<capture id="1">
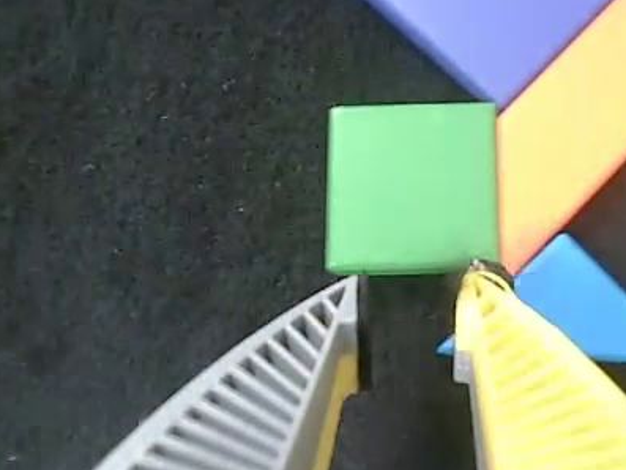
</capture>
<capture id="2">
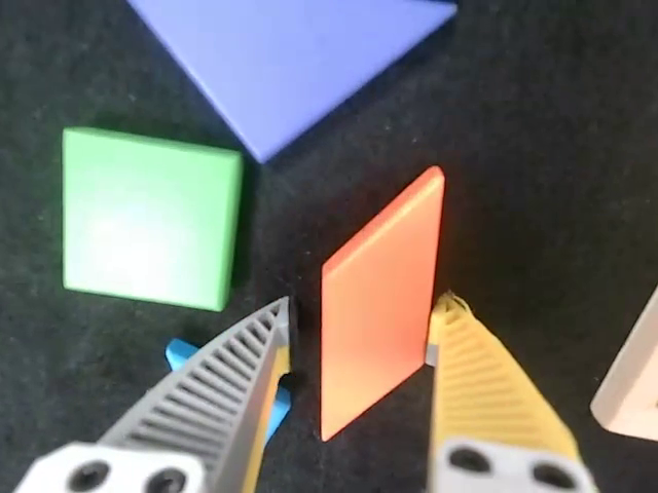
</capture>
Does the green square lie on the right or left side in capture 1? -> right
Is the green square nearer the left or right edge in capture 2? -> left
